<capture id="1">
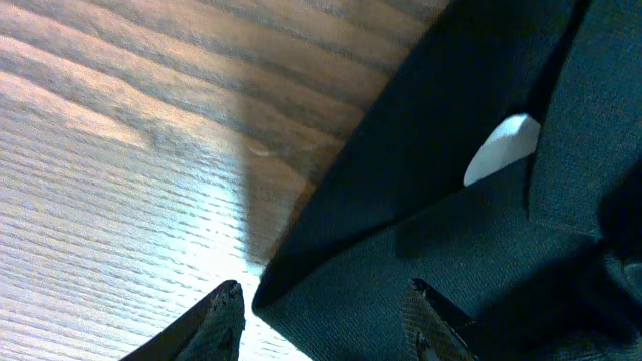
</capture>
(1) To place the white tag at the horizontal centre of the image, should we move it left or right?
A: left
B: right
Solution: A: left
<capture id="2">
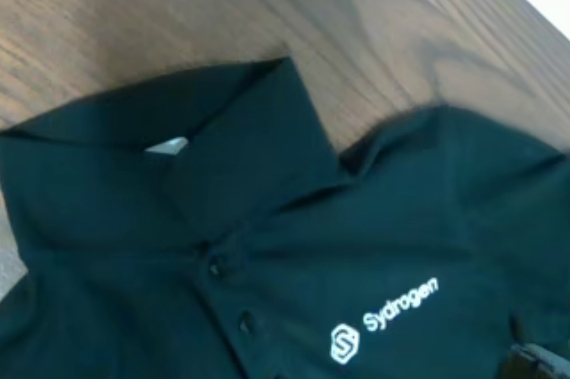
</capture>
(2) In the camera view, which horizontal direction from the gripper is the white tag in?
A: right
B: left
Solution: B: left
